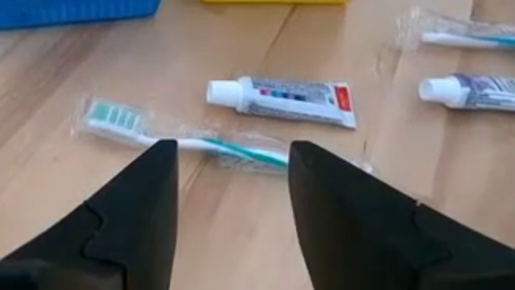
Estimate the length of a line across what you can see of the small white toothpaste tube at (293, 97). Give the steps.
Real size ≈ 10.0 cm
Endpoints: (209, 86), (352, 106)
Size in the image = √((352 − 209)² + (106 − 86)²) = 144 px
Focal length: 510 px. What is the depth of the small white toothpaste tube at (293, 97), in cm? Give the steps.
Depth = focal length × real size ÷ size in the image = 510 × 10.0 ÷ 144 = 35.4 cm
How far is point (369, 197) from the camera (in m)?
0.076
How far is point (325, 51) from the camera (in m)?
0.390
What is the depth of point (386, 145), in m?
0.335
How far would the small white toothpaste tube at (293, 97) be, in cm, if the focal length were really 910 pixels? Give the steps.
Depth = focal length × real size ÷ size in the image = 910 × 10.0 ÷ 144 = 63.2 cm
